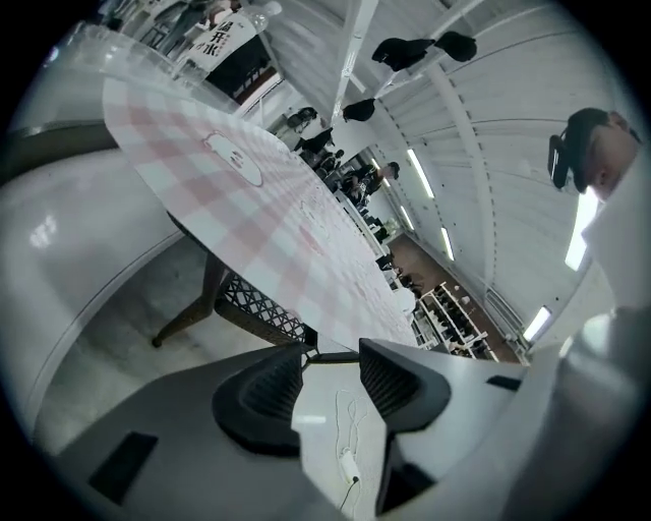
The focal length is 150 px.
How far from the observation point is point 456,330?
2707mm

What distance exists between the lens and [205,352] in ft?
1.564

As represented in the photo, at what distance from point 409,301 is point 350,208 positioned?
5.424 ft

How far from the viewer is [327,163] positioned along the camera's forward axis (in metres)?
3.305

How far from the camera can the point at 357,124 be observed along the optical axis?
10.851ft

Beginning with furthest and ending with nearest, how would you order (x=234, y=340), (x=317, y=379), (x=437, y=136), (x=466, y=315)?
(x=466, y=315) > (x=437, y=136) > (x=317, y=379) > (x=234, y=340)

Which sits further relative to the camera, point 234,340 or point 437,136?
point 437,136

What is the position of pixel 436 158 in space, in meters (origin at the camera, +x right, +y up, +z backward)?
(2.129, 2.002, -2.262)

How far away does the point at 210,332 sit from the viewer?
1.745ft

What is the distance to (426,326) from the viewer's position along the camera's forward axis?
10.678 ft

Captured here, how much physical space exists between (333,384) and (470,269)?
14.422ft

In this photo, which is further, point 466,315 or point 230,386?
point 466,315

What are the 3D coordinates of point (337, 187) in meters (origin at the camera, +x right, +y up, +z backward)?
(0.132, 0.920, -1.799)

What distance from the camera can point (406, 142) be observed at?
2.767 m

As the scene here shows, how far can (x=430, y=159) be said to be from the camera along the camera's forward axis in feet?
8.003

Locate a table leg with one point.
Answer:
[188,316]

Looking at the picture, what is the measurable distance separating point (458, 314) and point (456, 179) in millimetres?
2994

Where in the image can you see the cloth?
(265, 205)

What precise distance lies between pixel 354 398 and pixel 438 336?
323.7cm
